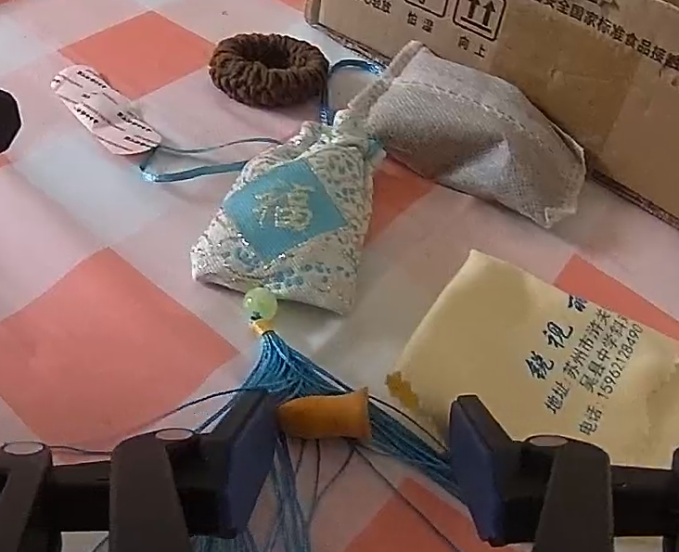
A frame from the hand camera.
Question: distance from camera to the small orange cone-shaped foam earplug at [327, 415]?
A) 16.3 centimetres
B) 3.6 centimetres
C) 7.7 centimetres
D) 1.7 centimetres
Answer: A

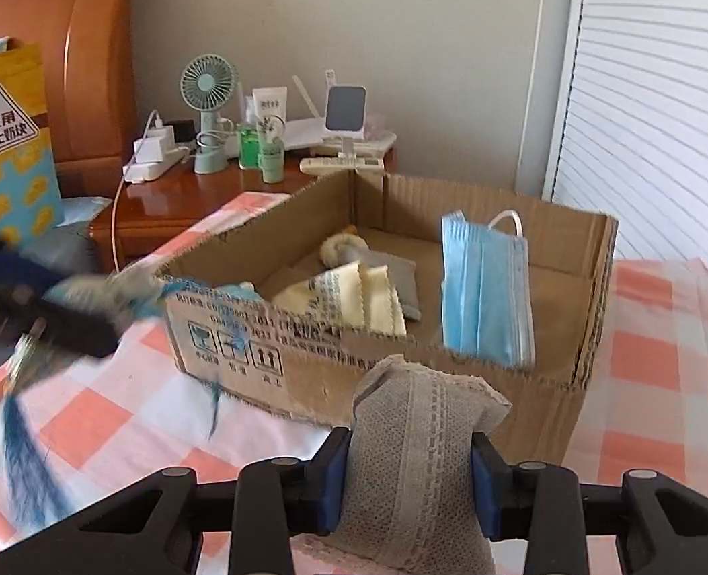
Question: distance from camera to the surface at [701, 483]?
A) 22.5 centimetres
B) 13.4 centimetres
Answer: A

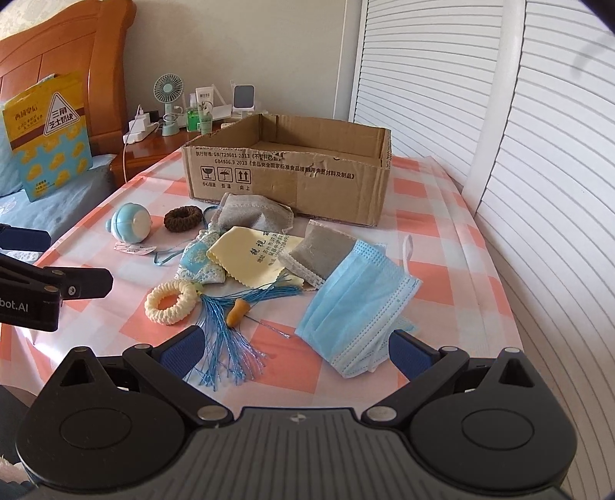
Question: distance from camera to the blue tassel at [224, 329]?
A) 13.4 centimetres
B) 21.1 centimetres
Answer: B

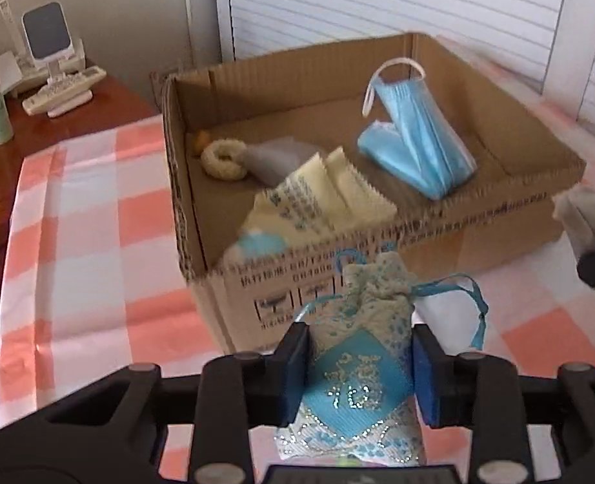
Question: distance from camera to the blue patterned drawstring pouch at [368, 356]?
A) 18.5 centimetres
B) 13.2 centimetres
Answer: B

